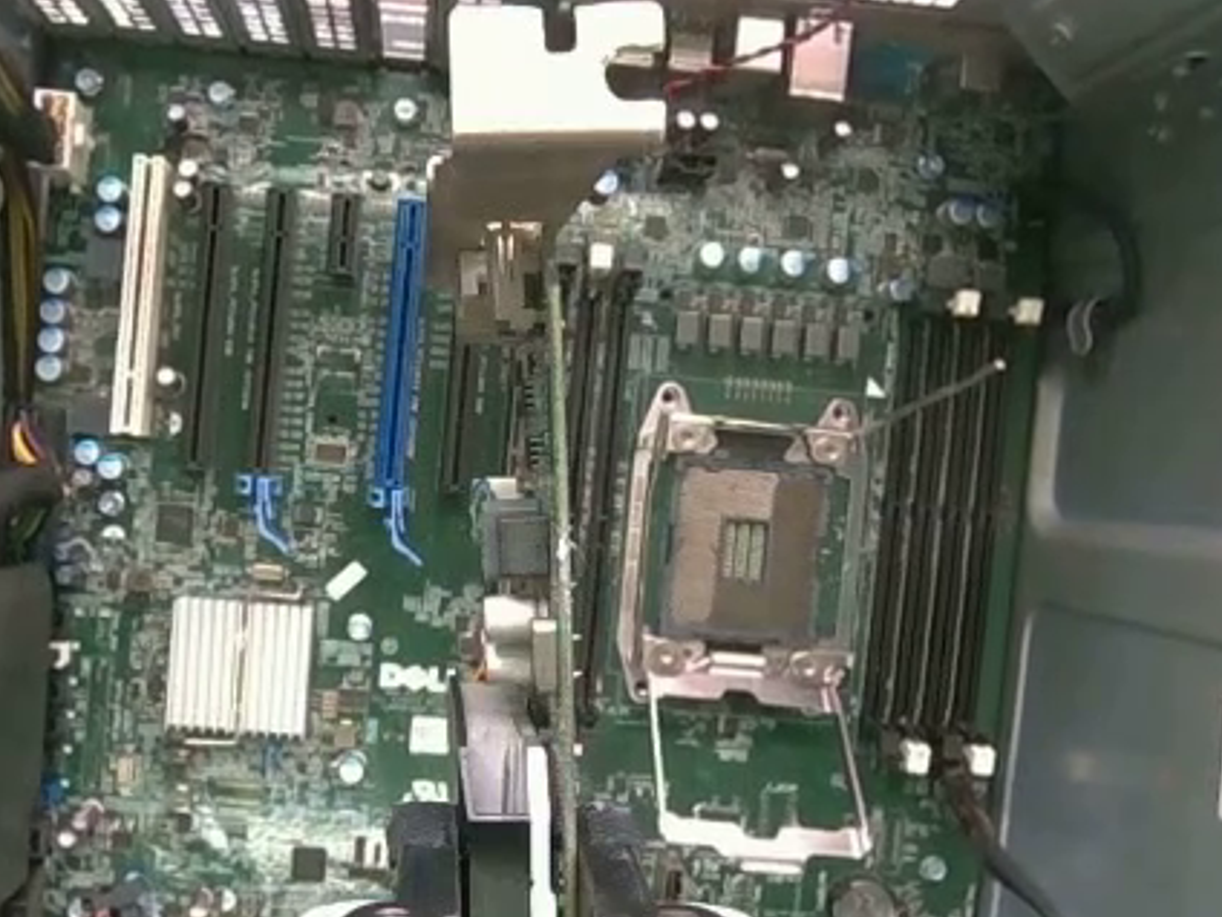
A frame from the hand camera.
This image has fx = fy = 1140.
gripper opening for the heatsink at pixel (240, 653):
4.4 centimeters
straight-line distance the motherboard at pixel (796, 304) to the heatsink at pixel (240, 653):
20.9 centimeters
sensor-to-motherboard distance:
36.4 centimeters
